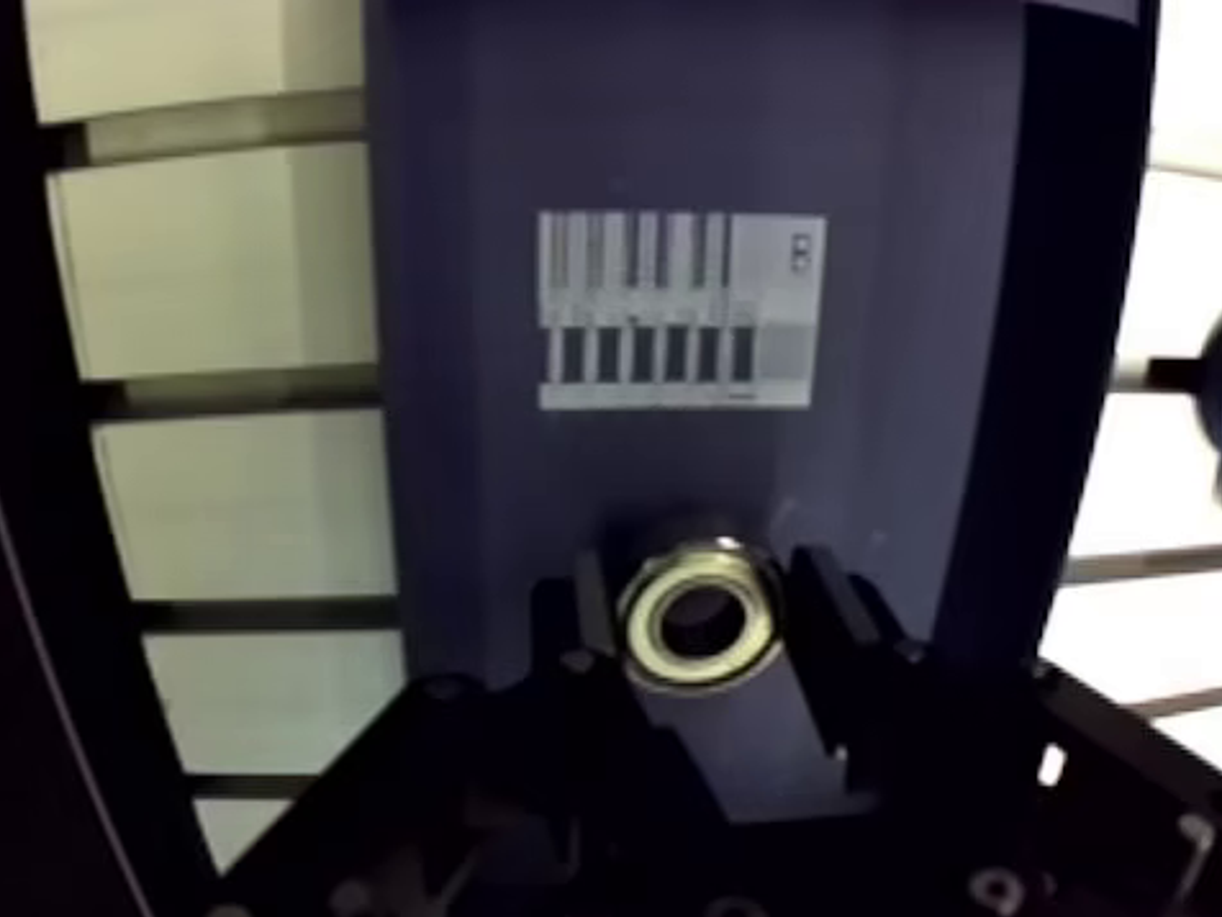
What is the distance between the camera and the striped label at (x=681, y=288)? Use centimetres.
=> 16.6 centimetres
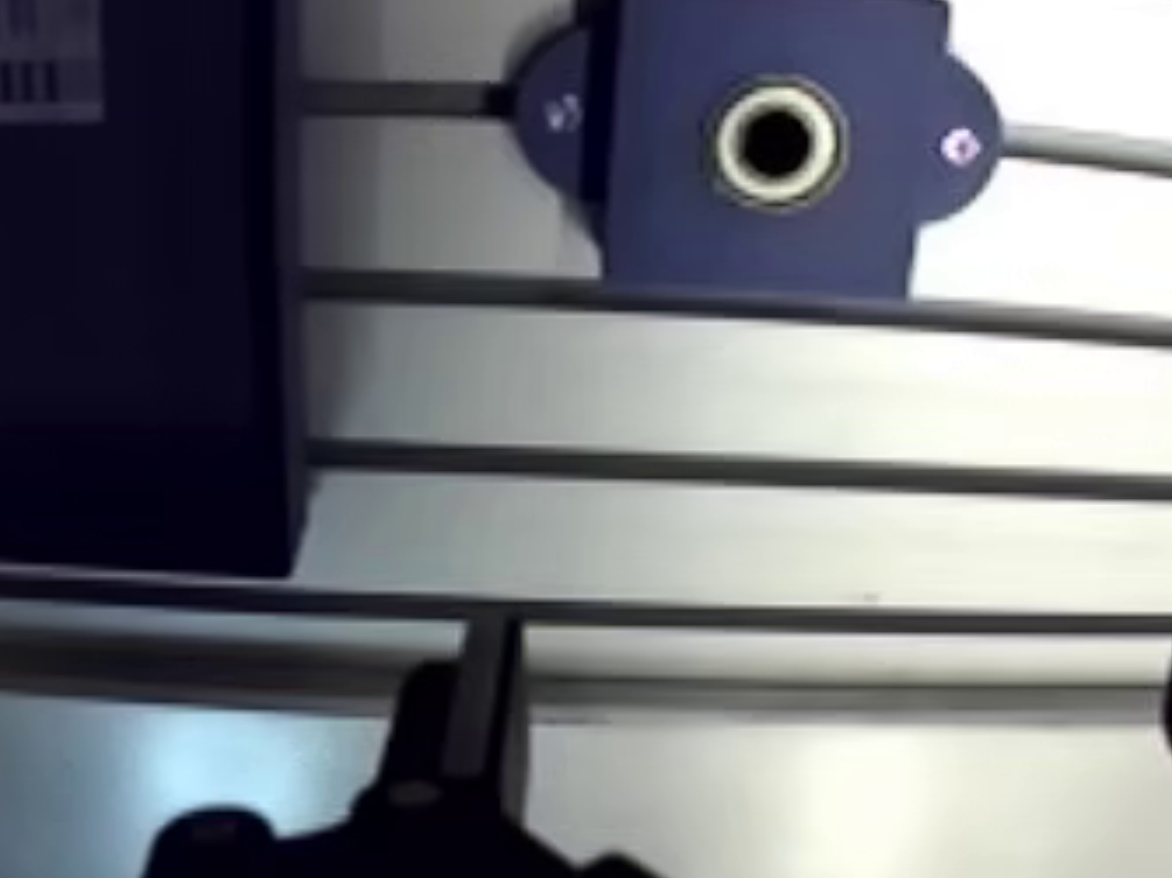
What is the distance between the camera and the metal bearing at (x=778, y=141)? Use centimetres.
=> 29.8 centimetres
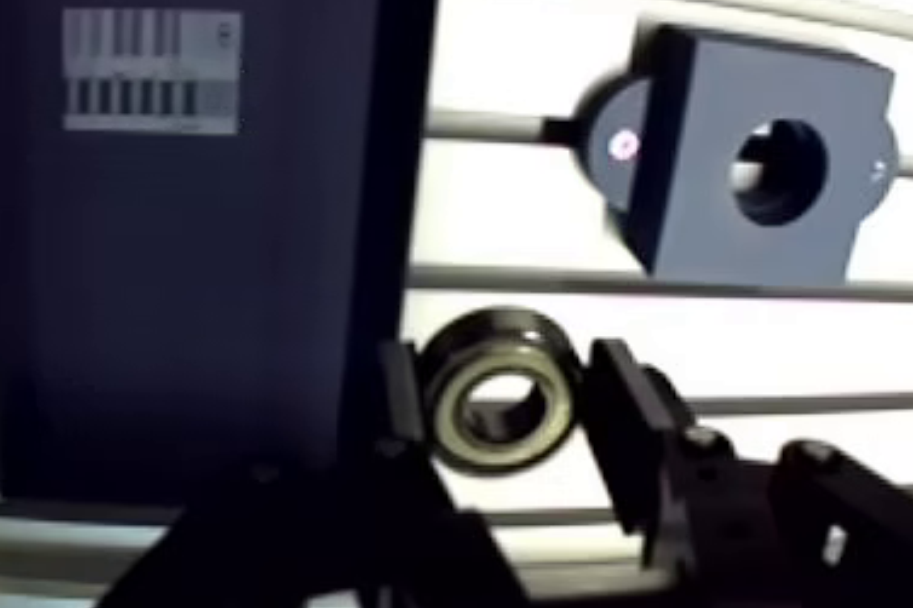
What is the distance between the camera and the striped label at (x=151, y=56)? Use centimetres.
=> 25.0 centimetres
